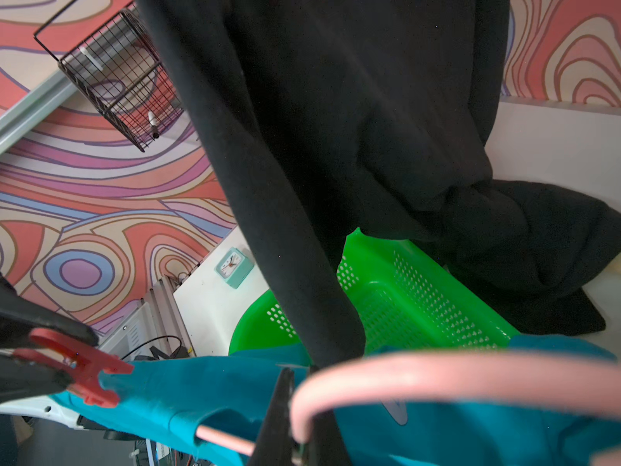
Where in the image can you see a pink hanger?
(467, 375)

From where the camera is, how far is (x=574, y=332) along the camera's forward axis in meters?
0.283

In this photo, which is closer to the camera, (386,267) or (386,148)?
(386,148)

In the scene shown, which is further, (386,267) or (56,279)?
(56,279)

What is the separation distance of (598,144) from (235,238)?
64.5cm

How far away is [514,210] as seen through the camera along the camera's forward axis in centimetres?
30.1

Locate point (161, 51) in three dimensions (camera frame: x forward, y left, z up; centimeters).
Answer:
(6.6, 3.9, 4.4)

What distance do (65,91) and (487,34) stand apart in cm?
58.2

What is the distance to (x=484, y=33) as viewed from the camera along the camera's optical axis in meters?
0.290

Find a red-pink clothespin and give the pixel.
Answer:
(80, 371)

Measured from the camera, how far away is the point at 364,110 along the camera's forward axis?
0.125 m

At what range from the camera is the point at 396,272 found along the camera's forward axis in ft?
1.170

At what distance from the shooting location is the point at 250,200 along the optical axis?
8.8cm

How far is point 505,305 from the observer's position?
11.86 inches

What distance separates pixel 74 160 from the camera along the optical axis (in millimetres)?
450

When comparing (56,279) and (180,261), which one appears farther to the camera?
(180,261)

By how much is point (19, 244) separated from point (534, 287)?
774mm

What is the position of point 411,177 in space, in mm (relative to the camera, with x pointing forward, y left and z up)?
(176, -67, 35)

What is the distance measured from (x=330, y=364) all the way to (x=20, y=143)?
0.576 meters
